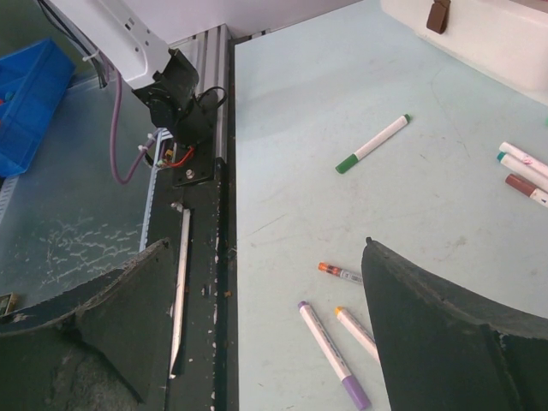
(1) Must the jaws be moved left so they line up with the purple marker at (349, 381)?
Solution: No
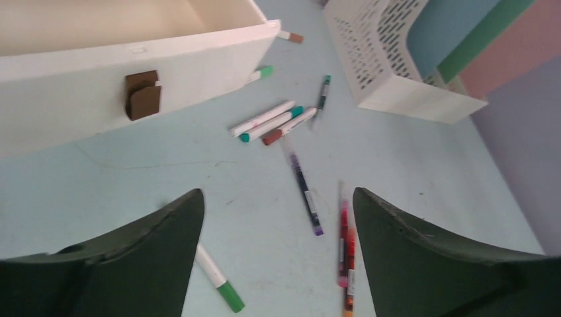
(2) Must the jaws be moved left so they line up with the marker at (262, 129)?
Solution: Yes
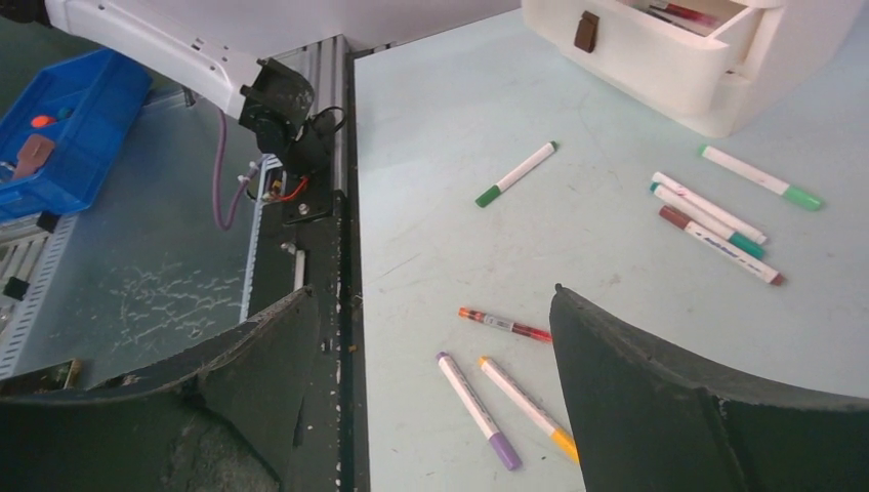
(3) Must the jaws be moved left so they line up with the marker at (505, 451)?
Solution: No
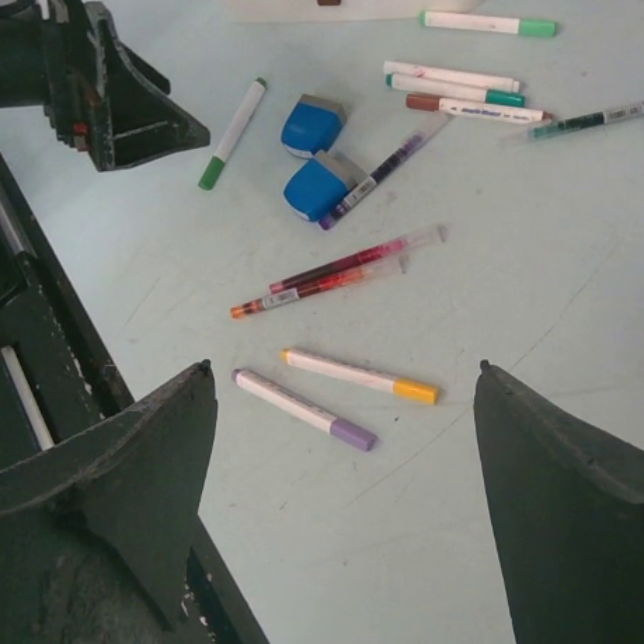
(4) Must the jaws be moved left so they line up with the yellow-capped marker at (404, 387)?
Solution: No
